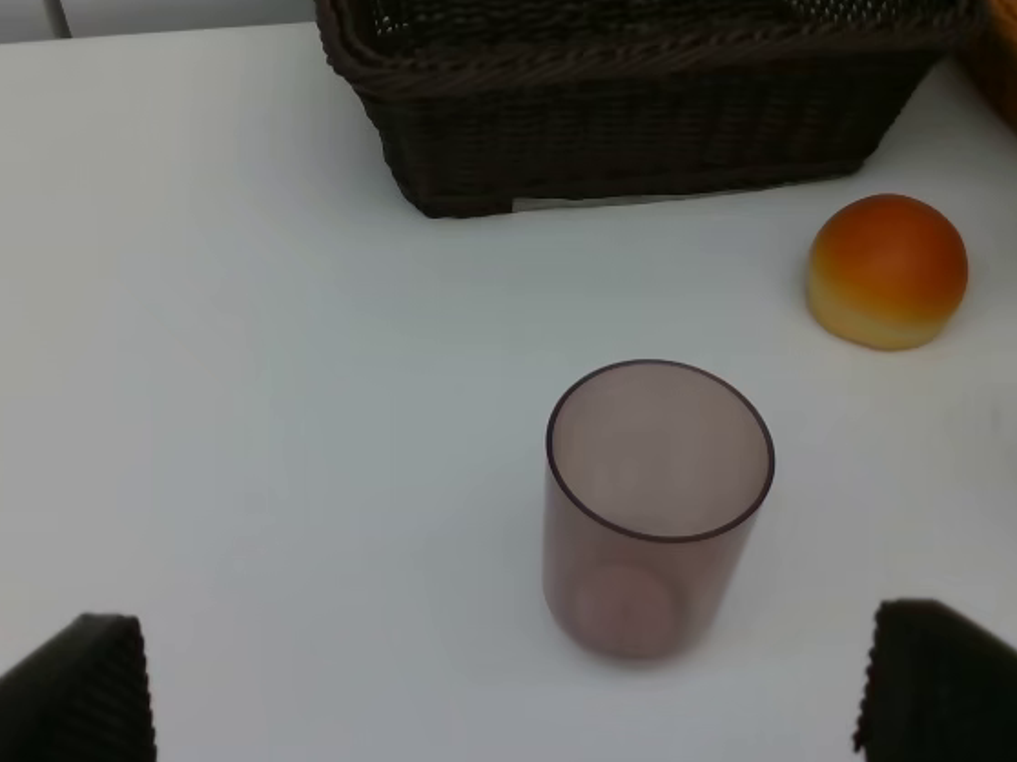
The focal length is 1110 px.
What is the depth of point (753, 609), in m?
0.404
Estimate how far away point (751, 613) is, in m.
0.403
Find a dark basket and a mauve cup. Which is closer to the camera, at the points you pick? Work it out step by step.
Dark basket: at (525, 64), depth ≈ 45.4 cm
Mauve cup: at (658, 449), depth ≈ 38.2 cm
Comparison: 38.2 < 45.4
Answer: mauve cup
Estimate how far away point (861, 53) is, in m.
0.466
